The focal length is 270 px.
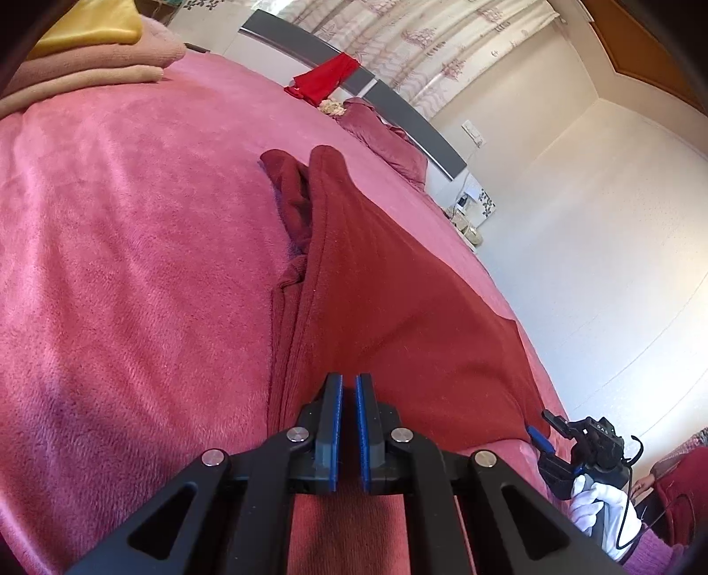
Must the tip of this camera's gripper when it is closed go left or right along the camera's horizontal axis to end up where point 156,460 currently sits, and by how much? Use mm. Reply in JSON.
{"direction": "left", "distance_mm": 64}

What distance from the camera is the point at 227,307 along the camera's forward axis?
12.5 cm

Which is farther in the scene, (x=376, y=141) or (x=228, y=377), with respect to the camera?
(x=376, y=141)

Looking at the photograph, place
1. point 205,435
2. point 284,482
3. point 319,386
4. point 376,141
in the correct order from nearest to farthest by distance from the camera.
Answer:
1. point 284,482
2. point 205,435
3. point 319,386
4. point 376,141

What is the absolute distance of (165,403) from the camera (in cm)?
7.9

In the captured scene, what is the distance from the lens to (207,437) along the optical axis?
0.272 feet

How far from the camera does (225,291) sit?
0.13 m

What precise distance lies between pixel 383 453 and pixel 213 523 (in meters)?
0.05

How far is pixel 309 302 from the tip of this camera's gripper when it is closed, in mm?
42

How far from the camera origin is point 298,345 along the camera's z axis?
0.12 m

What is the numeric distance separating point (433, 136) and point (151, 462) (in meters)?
2.09

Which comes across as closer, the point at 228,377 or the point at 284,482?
the point at 284,482

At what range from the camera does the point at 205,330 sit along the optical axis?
11.0 centimetres

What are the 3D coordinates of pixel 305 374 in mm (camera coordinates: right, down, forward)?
(-19, 29, 116)

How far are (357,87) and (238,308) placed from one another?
6.158 ft

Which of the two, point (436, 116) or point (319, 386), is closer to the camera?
point (319, 386)

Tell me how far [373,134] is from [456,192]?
82.4 cm

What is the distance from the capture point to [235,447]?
0.286 feet

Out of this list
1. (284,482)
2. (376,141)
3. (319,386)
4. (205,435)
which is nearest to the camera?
(284,482)

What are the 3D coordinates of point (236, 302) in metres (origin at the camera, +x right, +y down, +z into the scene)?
(-0.057, -0.003, 0.131)

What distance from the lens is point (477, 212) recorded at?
1.92 meters

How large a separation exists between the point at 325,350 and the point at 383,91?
192.9cm

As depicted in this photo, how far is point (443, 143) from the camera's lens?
1.62 meters

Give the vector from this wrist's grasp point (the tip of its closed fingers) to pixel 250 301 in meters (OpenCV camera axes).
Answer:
(-0.051, -0.039, 0.006)

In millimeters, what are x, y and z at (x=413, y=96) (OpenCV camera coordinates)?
(444, -1465, 1424)

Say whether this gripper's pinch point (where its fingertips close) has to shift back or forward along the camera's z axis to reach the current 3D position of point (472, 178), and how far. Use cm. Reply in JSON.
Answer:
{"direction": "forward", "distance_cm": 164.3}
